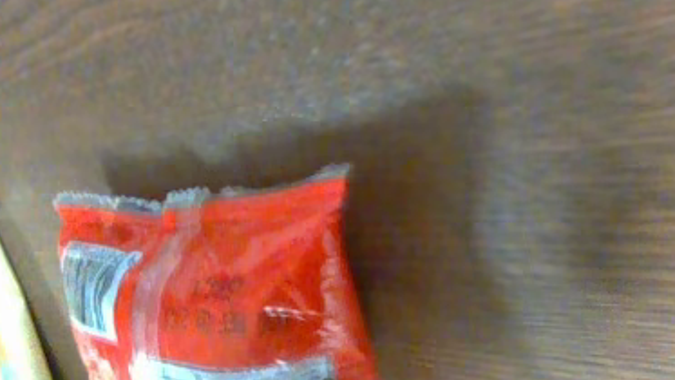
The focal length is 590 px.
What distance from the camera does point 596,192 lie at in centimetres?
9.1

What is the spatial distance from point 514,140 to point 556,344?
3.7cm

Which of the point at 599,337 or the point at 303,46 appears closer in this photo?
the point at 599,337

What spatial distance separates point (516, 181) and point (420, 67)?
0.085ft

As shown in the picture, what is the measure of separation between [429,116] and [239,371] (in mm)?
58

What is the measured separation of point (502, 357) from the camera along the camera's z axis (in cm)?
11.0

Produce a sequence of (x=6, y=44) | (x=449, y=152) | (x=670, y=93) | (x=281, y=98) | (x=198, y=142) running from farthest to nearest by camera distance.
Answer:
1. (x=6, y=44)
2. (x=198, y=142)
3. (x=281, y=98)
4. (x=449, y=152)
5. (x=670, y=93)

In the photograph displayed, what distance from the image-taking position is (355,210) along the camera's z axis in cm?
12.1

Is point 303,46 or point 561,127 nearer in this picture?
point 561,127

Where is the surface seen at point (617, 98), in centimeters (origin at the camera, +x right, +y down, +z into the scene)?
(4.1, -1.3, 8.6)

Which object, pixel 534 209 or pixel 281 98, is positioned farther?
pixel 281 98

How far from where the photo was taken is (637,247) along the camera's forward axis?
9.0 cm

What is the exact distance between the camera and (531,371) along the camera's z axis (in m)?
0.107

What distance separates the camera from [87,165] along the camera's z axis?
180 mm

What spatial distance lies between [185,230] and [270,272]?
25 millimetres

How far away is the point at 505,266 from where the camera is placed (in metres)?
0.104

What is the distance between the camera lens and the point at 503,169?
10.0cm

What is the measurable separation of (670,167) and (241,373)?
8.0cm

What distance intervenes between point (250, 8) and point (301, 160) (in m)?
0.033

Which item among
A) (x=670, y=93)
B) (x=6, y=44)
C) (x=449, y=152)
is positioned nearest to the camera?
(x=670, y=93)

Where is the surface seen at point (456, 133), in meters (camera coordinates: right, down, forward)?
(0.021, -0.010, 0.103)

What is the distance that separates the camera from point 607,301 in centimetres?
9.5

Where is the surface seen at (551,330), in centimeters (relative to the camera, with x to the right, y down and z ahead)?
(3.8, 2.5, 10.3)
